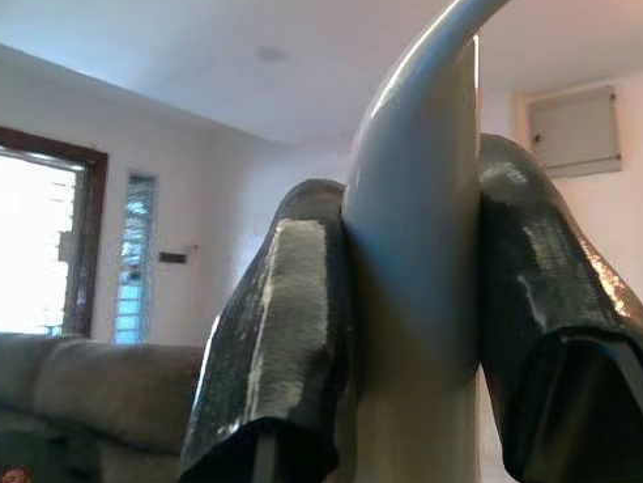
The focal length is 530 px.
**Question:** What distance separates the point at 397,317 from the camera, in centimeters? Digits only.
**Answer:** 7.6

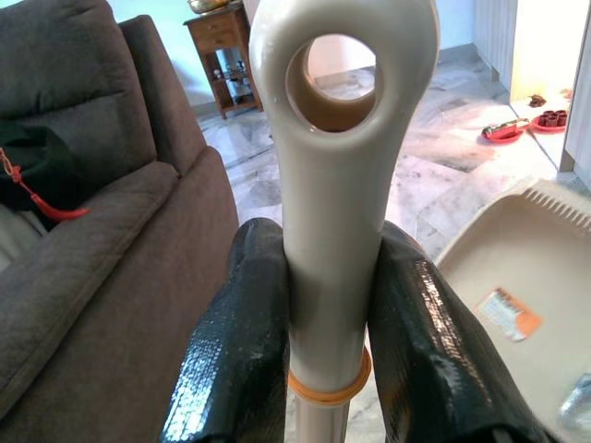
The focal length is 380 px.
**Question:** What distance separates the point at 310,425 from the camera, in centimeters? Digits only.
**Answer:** 11.6

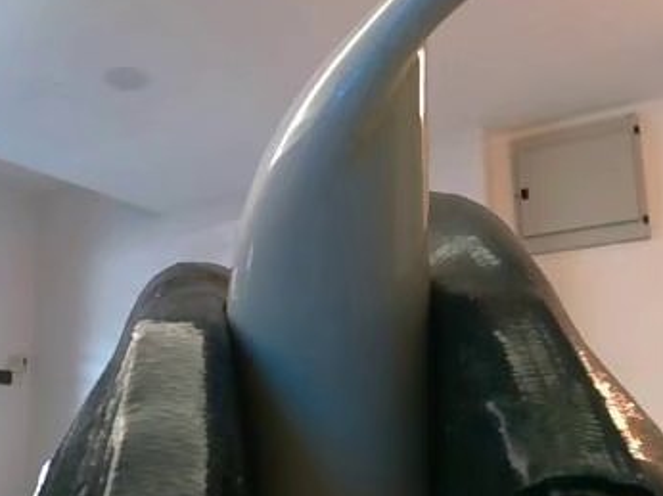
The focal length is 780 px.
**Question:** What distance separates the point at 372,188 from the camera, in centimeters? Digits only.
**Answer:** 7.1

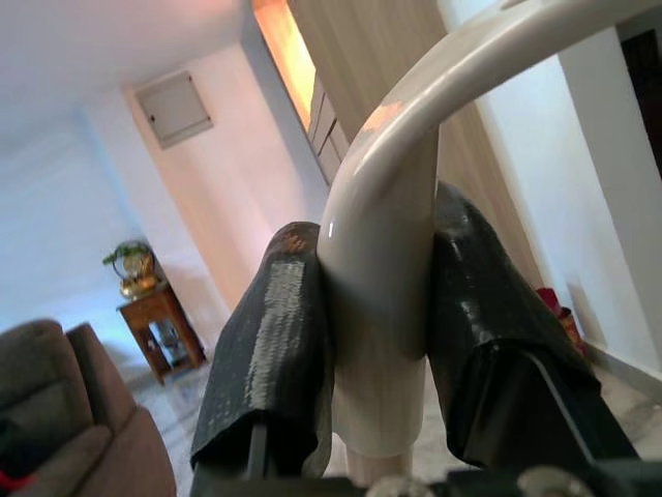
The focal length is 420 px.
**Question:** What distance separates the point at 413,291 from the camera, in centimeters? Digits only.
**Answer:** 7.2

